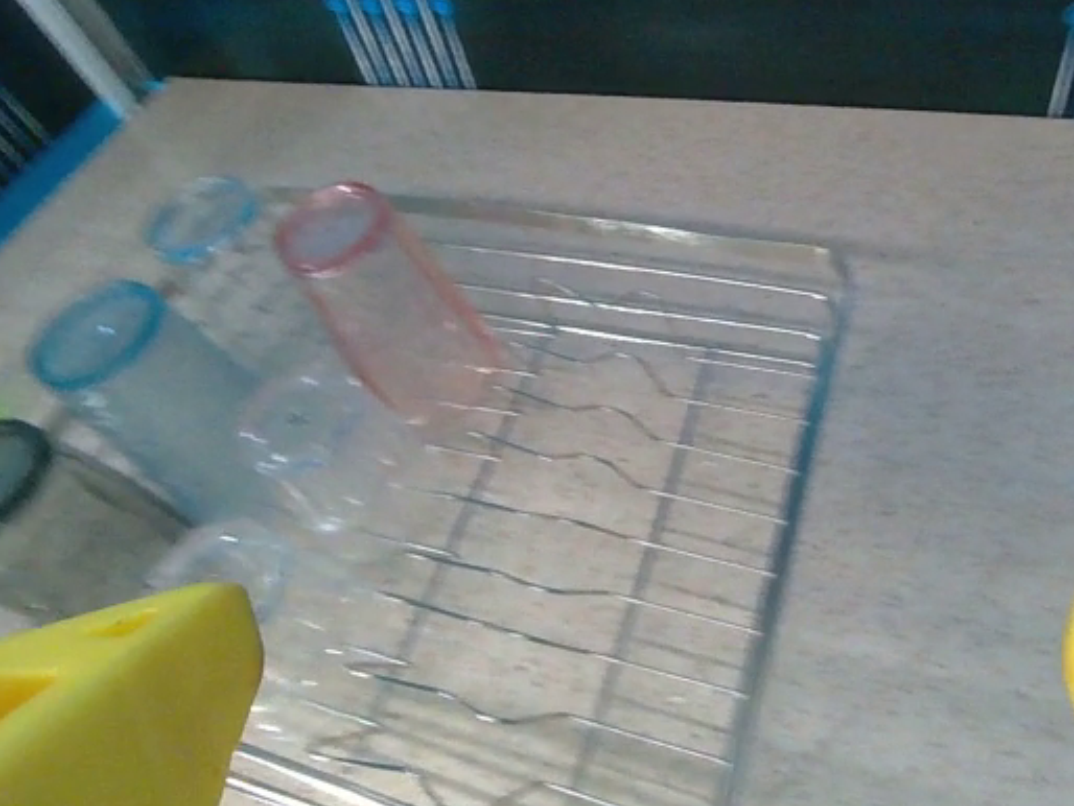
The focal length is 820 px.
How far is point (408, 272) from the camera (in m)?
0.43
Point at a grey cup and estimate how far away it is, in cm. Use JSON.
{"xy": [17, 510], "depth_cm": 34.4}
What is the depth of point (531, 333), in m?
0.56
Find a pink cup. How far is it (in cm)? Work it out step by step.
Position in the image: (395, 314)
Edges: (335, 345), (438, 263)
Size in the image = √((438 - 335)² + (345 - 263)²) = 132 px
True size ≈ 7.0 cm
Depth = focal length · true size / size in the image = 820 · 7.0 / 132 = 43.5 cm
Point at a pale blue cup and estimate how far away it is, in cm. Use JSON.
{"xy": [153, 385], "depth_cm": 40.0}
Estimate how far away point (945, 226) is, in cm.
56.5
